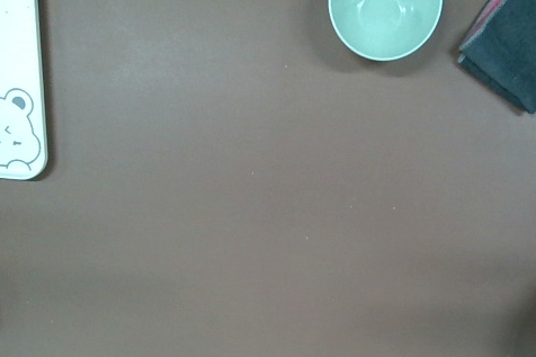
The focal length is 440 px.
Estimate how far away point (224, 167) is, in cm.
54.5
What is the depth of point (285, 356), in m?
0.59
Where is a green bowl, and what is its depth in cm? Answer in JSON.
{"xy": [384, 3], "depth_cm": 48.9}
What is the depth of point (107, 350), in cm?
60.2
